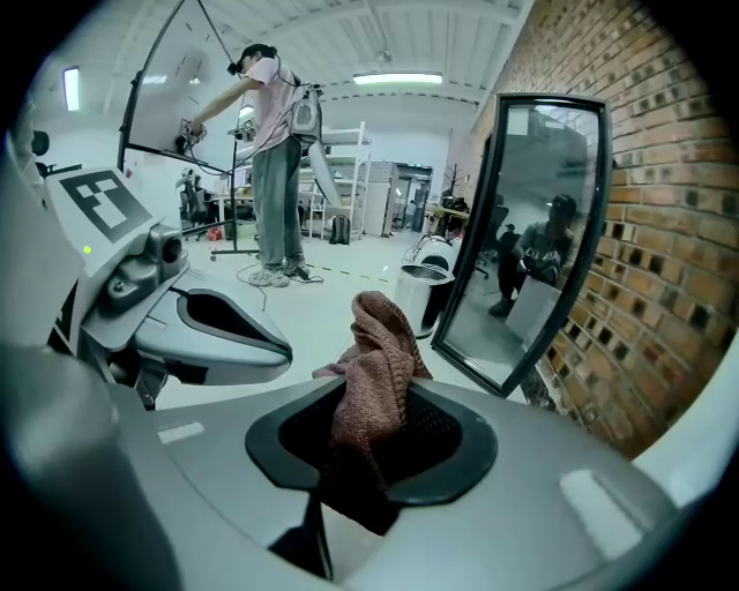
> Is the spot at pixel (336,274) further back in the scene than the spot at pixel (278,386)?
Yes
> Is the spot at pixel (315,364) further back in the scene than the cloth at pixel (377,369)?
Yes
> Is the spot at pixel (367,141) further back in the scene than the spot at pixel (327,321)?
Yes
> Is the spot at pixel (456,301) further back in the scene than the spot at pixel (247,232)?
No
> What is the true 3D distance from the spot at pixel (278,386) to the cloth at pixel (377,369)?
569 mm
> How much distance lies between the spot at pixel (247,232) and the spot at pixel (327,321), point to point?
2937 mm
